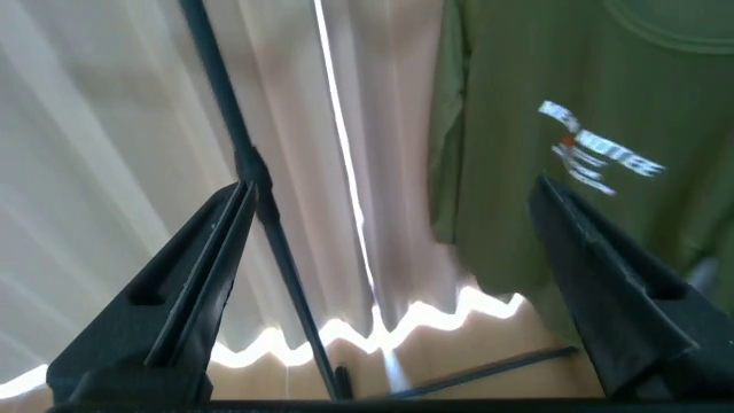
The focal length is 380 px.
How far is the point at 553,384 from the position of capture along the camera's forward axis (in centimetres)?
93.3

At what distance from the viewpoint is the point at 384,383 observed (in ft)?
3.190

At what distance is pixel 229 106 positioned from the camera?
340mm

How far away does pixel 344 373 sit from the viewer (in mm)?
985

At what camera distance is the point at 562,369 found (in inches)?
37.76

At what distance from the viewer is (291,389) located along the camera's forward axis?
3.303 ft

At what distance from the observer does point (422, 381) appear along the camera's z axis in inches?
38.06

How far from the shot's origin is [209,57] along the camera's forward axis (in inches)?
12.17
